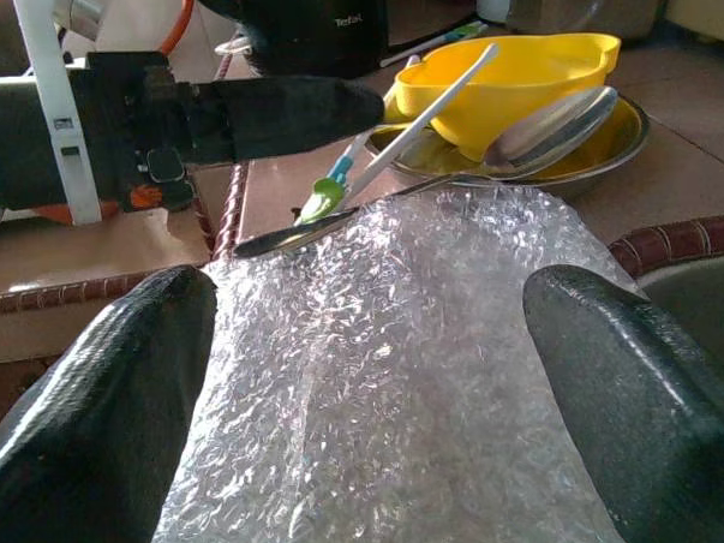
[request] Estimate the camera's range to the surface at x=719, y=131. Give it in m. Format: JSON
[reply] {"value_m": 0.312}
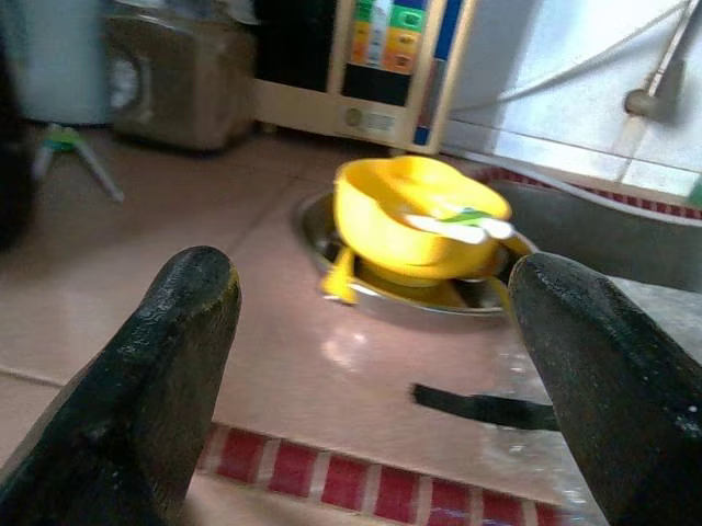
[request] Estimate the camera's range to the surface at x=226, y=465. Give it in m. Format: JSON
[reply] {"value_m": 0.170}
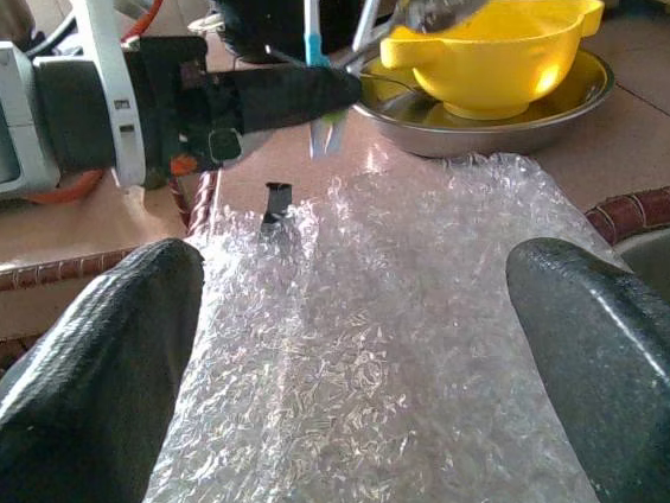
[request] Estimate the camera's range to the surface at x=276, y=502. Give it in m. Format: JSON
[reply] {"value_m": 0.115}
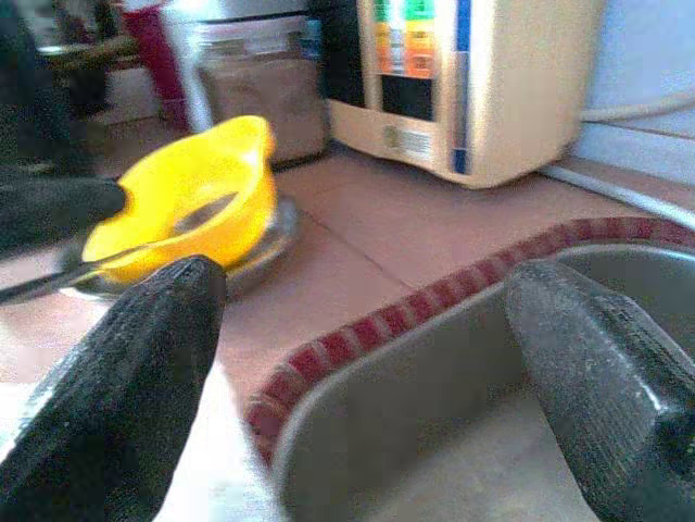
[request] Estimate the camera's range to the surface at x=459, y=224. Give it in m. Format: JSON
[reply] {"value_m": 0.334}
